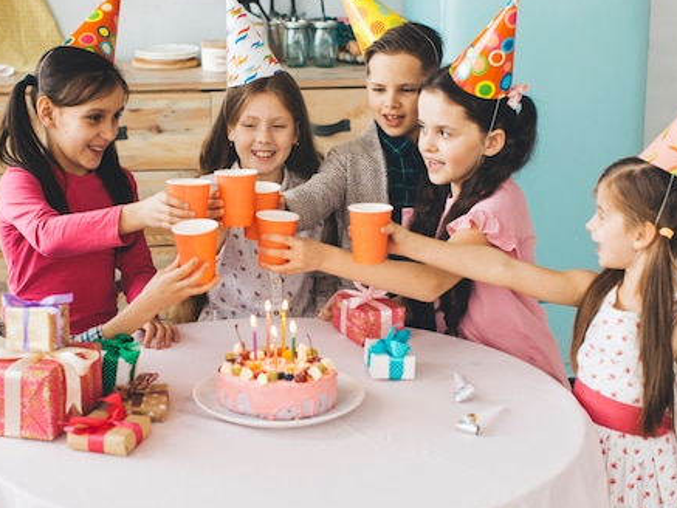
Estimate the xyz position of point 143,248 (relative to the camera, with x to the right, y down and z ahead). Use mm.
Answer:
(-458, -13, 2582)

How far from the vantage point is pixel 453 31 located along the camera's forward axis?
359 centimetres

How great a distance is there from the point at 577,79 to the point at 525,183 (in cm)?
38

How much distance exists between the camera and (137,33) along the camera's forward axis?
4121 millimetres

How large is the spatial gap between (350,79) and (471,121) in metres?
1.56

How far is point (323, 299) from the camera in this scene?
259 centimetres

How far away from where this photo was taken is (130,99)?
3.59 m

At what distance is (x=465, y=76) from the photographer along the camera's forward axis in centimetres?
214

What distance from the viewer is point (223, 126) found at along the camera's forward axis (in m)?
2.62

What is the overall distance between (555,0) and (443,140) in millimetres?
1636

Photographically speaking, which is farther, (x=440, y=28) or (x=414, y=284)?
(x=440, y=28)

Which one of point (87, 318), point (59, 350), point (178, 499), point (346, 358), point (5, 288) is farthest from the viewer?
point (5, 288)

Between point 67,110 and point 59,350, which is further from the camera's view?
point 67,110

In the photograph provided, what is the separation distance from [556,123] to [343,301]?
1.82 m

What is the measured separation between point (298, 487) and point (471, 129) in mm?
954

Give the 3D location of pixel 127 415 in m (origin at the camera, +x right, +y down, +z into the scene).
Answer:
(-0.32, 0.25, 1.67)

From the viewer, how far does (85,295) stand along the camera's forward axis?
2.46 m

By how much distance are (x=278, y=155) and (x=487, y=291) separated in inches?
23.9

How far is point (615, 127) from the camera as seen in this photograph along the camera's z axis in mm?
3790

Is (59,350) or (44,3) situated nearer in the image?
(59,350)

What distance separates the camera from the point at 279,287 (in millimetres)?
2509

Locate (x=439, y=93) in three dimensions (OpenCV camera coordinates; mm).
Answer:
(198, -316, 2189)

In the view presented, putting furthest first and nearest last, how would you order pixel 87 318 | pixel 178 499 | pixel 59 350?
pixel 87 318 → pixel 59 350 → pixel 178 499
